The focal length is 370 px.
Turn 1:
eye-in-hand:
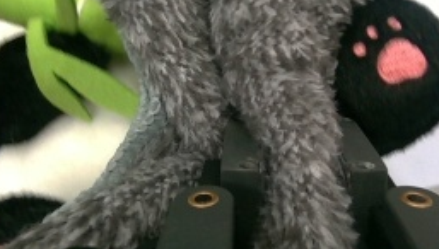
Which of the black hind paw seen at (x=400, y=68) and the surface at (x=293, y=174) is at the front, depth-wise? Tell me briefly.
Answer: Going with the surface at (x=293, y=174).
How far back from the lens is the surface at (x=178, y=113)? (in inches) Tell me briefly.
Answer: About 3.8 inches.
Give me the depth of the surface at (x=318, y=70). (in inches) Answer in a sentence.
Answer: The camera is 3.5 inches from the surface at (x=318, y=70).
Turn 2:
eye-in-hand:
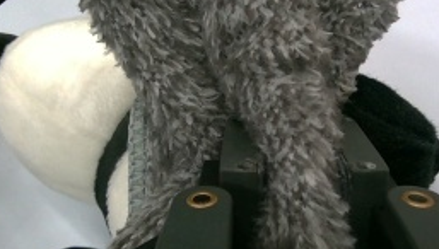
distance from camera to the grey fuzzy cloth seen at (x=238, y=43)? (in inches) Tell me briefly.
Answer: 3.6 inches from the camera.
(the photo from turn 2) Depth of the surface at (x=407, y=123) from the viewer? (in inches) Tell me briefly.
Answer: 4.4 inches or so.
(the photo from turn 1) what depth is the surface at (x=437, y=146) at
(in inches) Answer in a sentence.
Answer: Its depth is about 6.9 inches.
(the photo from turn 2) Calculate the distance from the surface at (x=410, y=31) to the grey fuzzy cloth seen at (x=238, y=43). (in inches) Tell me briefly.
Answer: About 9.2 inches.
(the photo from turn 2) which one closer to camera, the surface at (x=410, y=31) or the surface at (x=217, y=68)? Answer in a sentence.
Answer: The surface at (x=217, y=68) is nearer the lens.
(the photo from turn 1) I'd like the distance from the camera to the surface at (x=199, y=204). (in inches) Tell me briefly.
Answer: About 2.9 inches.
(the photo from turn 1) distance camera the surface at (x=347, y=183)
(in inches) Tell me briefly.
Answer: 2.9 inches from the camera.
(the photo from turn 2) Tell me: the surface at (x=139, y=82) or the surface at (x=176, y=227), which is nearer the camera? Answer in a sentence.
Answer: The surface at (x=176, y=227) is closer.
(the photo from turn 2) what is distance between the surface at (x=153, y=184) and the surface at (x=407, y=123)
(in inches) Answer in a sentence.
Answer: It's about 3.2 inches.
